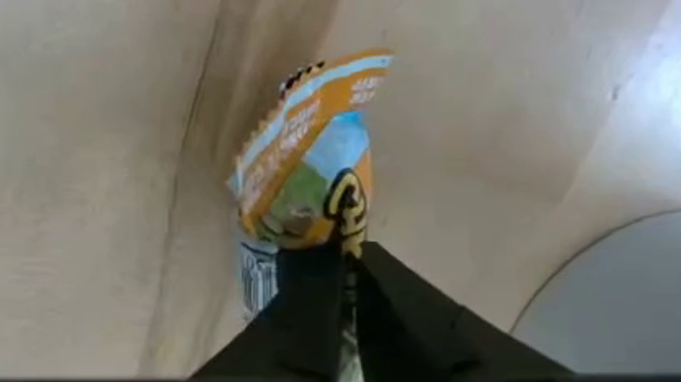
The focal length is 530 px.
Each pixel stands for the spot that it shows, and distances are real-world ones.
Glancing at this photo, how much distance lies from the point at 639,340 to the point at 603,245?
0.029m

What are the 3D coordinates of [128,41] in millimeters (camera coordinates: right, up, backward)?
(-40, 28, -96)

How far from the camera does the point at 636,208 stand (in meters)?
0.148

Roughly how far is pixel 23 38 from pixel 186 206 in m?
0.045

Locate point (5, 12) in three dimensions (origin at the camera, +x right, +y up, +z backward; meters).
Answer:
(-0.059, 0.031, -0.088)

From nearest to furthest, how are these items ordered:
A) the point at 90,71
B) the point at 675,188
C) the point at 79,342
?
the point at 90,71 < the point at 79,342 < the point at 675,188

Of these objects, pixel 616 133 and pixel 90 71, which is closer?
pixel 90 71

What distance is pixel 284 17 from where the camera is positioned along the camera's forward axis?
0.335 feet

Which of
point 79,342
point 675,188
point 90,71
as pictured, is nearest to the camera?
point 90,71

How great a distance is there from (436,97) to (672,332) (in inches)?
2.86

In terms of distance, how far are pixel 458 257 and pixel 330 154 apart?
0.185ft

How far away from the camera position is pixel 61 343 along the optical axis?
0.118 meters

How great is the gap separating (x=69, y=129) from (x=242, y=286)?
4.9cm

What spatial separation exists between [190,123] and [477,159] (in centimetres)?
6.7

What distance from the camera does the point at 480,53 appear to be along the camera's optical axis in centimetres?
11.7

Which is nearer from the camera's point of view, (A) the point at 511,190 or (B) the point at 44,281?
(B) the point at 44,281

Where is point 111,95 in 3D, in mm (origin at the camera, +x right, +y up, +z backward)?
(-44, 18, -99)

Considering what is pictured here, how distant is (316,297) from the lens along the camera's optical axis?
0.079 m

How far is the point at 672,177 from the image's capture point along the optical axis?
0.147 metres

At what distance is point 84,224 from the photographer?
10.8cm

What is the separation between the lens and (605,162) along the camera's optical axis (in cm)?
13.9

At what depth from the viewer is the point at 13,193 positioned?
101 millimetres
